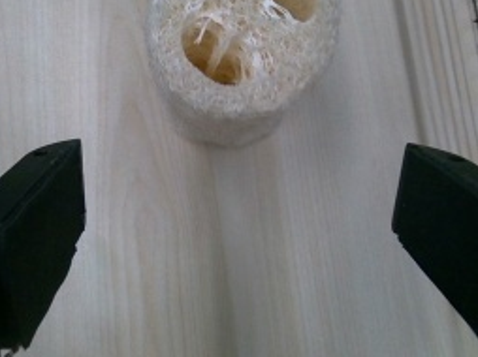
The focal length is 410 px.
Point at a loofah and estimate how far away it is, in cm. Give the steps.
Position in the image: (241, 19)
Endpoints: (148, 10), (332, 50)
Size in the image = sqrt((332 - 148)^2 + (50 - 10)^2) = 188 px
True size: about 5.7 cm
Depth = focal length * true size / size in the image = 410 * 5.7 / 188 = 12.4 cm
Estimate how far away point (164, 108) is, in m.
0.198
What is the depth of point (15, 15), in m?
0.202
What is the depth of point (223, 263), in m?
0.189
